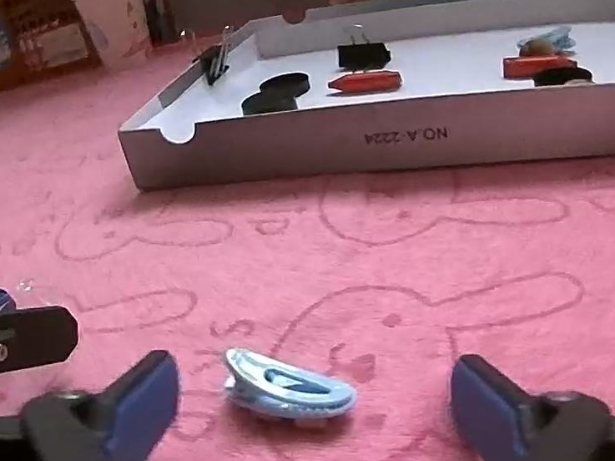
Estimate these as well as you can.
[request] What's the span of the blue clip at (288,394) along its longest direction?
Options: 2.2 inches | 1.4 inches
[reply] 1.4 inches
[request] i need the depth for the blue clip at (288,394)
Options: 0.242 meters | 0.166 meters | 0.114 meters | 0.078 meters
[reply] 0.166 meters
